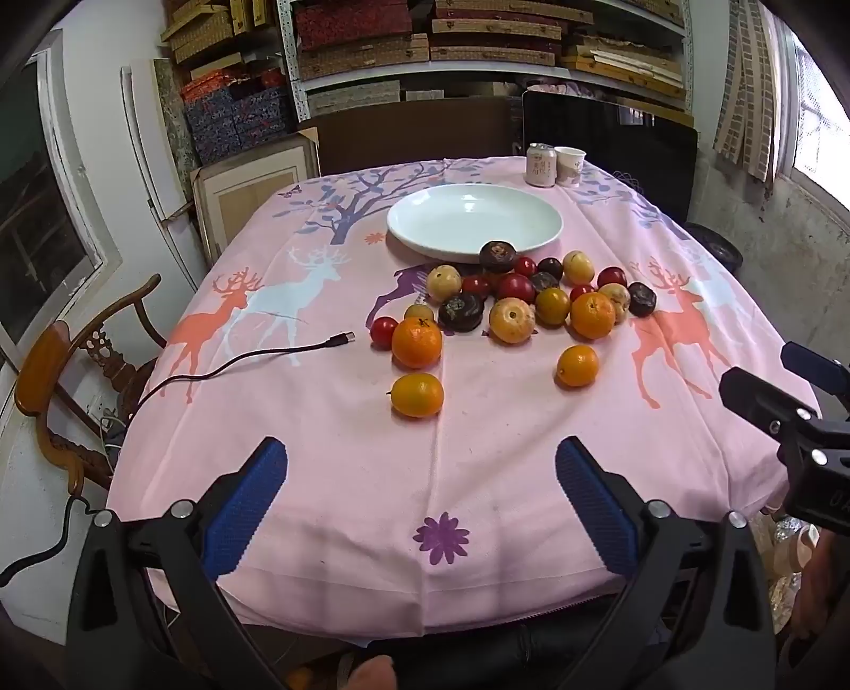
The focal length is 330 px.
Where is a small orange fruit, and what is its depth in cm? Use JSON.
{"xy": [417, 338], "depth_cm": 27.5}
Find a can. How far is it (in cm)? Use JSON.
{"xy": [541, 159], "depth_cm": 55.7}
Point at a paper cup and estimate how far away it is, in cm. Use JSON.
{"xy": [571, 159], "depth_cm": 55.2}
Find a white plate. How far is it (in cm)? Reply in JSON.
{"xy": [447, 221], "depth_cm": 48.3}
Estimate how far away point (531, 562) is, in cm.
16.5
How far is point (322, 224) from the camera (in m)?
0.535
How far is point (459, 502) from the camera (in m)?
0.201
